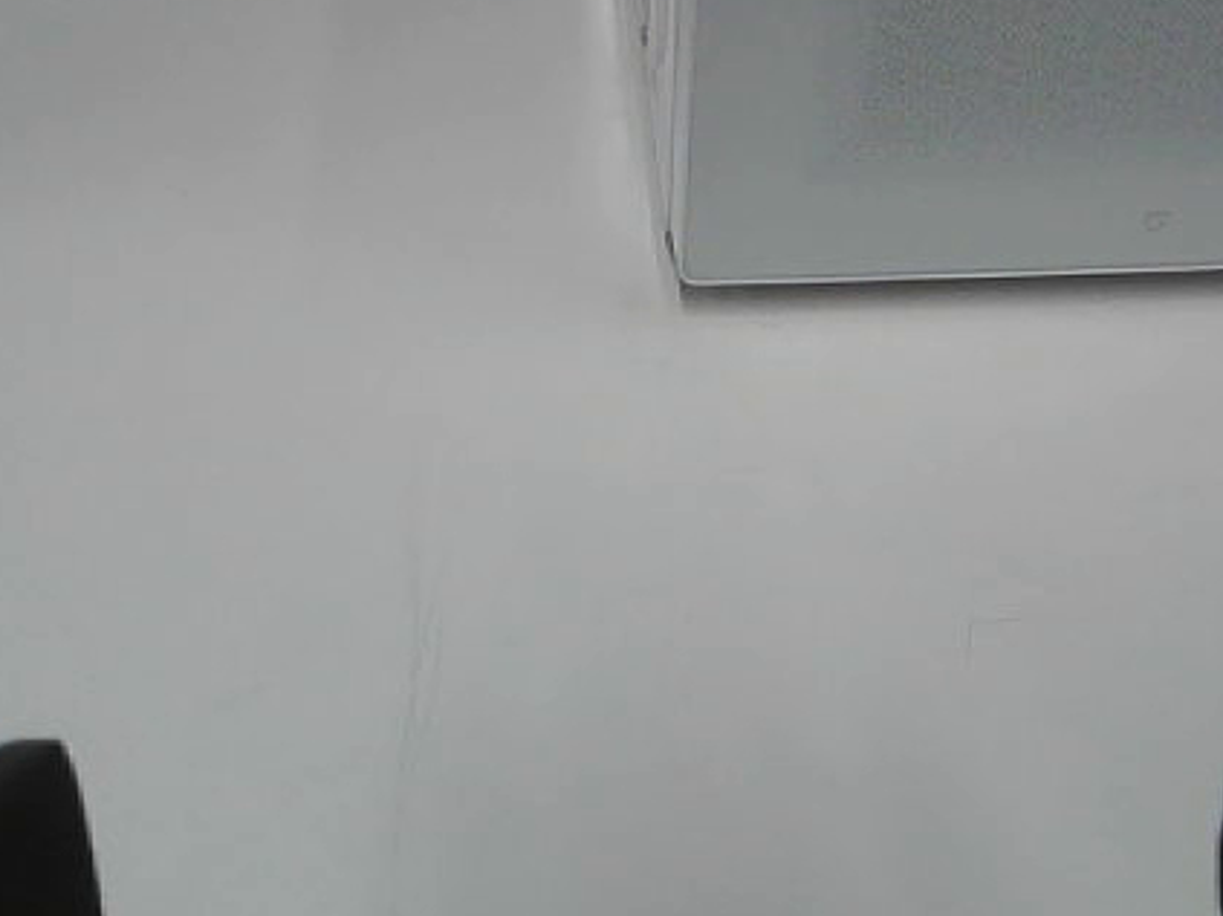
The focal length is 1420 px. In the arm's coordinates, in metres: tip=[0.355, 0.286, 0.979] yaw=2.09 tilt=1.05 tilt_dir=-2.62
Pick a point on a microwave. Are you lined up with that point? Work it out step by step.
Microwave: at (1137, 56)
Where the gripper would land if lowered straight down: below the picture
Gap right in the picture ~ 0.160 m
Gap up in the picture ~ 0.358 m
Picture right, in the arm's axes = (cos(yaw), sin(yaw)) = (cos(2.09), sin(2.09)) = (-0.496, 0.868)
Picture up, in the arm's axes = (-sin(yaw), cos(yaw)) = (-0.868, -0.496)
Move = gap right * picture right + gap up * picture up = 0.160 * (-0.496, 0.868) + 0.358 * (-0.868, -0.496) = (-0.390, -0.039) m
New position = tip + move = (0.355, 0.286) + (-0.390, -0.039) = (-0.035, 0.247) m
Length of the move = sqrt((-0.390)**2 + (-0.039)**2) = 0.392 m
Lined up (within 0.02 m)? 0.392 >= 0.02, so no
